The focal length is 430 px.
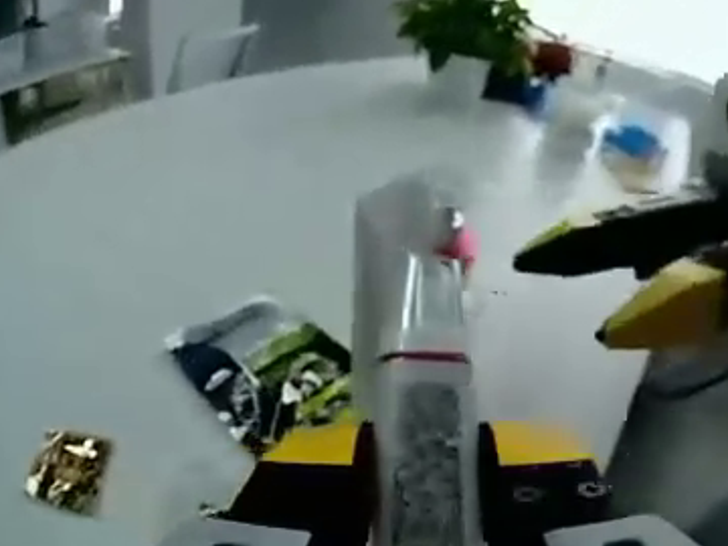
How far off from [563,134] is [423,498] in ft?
2.694

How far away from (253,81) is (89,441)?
1084 mm

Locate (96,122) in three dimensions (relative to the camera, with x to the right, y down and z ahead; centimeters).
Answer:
(-64.4, -33.4, 82.3)

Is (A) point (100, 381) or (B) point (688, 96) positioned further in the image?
(B) point (688, 96)

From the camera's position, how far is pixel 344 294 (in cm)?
40.5

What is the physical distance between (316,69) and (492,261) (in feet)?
3.490

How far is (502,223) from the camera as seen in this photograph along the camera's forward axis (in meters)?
0.524

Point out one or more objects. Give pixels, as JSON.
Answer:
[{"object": "clear tube", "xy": [421, 429]}]

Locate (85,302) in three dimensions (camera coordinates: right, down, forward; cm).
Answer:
(-28.4, 3.5, 36.9)

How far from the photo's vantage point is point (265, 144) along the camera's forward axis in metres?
0.704

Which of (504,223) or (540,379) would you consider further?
(504,223)

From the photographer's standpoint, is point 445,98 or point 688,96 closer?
point 445,98

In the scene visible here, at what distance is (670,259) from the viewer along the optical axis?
0.171m

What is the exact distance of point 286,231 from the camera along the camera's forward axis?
0.485 meters

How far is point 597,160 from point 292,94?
73.1 centimetres

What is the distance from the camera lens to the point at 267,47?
2980 millimetres

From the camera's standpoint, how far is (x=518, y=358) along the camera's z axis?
1.125ft

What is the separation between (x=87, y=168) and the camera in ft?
2.022
